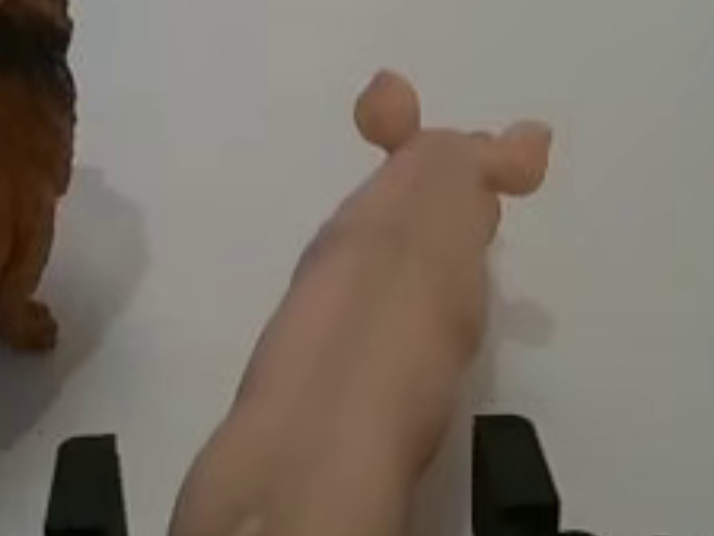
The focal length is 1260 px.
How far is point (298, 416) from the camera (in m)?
0.158
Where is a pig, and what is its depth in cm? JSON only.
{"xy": [301, 492], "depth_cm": 15.2}
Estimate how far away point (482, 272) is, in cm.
18.7
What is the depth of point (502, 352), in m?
0.218
